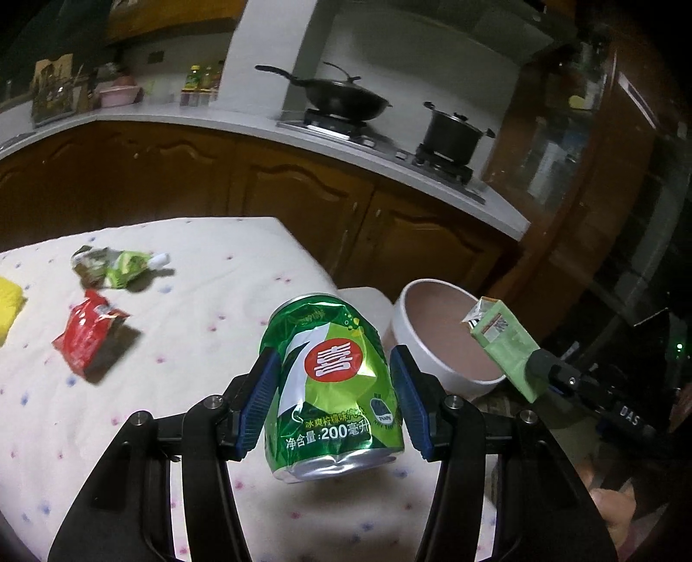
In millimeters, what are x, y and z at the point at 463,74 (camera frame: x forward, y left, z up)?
(822, -593, 958)

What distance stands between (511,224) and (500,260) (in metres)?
0.161

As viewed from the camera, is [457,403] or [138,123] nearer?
[457,403]

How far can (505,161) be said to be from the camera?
914mm

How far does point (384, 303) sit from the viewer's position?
736 millimetres

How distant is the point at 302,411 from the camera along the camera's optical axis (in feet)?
0.299

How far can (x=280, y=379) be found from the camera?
0.110 m

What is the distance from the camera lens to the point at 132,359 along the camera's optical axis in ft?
0.641

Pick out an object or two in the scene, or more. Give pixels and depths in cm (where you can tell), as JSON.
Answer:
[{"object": "pot", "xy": [452, 134], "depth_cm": 76.8}, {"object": "bin", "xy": [414, 333]}, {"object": "green squeeze pouch", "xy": [115, 272], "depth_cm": 24.5}, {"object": "dotted tablecloth", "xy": [181, 381], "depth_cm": 20.2}, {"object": "wok", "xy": [341, 100], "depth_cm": 77.0}, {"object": "yellow sponge", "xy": [8, 307]}]

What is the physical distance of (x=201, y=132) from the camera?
71.5 cm

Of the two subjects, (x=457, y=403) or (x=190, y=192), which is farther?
(x=190, y=192)

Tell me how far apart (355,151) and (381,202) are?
0.553 feet

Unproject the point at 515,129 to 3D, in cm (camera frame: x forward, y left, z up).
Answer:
(83.0, -81.4, 69.3)

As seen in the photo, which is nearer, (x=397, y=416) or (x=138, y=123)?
(x=397, y=416)

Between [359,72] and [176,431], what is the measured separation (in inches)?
53.34

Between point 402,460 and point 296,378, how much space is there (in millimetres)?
175

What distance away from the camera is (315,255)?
88.8 centimetres

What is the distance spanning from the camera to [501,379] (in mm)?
281
